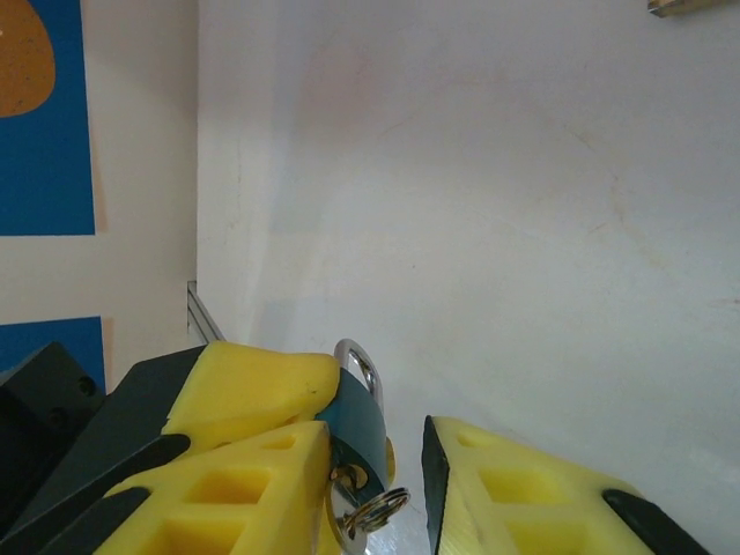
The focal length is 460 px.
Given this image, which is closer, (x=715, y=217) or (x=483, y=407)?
(x=715, y=217)

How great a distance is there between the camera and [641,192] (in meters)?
0.127

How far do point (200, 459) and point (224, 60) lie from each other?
495 mm

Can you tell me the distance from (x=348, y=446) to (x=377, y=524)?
0.016 m

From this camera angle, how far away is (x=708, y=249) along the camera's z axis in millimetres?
114

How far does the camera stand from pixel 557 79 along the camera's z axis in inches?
5.78

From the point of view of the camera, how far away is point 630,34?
0.415 ft

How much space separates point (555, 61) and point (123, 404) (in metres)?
0.162

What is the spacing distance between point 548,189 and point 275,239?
0.264m

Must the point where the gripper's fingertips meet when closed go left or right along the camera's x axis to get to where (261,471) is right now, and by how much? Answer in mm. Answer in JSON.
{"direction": "left", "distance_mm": 18}

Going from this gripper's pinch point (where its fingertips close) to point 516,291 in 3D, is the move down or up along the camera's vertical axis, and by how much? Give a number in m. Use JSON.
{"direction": "up", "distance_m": 0.028}

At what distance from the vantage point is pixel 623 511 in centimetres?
5.9

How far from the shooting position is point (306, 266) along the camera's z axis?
327mm

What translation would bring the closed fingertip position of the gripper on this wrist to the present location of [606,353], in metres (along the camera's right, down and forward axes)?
(0.072, -0.010, 0.044)

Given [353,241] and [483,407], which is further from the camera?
[353,241]

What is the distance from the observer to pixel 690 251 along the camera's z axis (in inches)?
4.61

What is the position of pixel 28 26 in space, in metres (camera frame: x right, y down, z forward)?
(-0.395, -0.293, 0.525)

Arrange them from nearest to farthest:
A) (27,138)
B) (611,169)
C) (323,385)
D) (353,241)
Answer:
1. (323,385)
2. (611,169)
3. (353,241)
4. (27,138)

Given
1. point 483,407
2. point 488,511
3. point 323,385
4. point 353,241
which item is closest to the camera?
point 488,511

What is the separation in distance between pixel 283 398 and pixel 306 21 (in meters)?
0.285

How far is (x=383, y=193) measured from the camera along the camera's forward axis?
0.238m

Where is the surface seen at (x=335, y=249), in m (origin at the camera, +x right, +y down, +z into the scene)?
(-0.020, -0.018, 0.287)

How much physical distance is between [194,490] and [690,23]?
151mm

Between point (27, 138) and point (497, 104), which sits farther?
point (27, 138)

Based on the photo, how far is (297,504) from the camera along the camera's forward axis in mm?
69

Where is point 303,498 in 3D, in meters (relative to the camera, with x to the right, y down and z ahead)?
(-0.010, 0.036, 0.073)

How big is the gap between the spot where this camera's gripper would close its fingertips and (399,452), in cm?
15.7
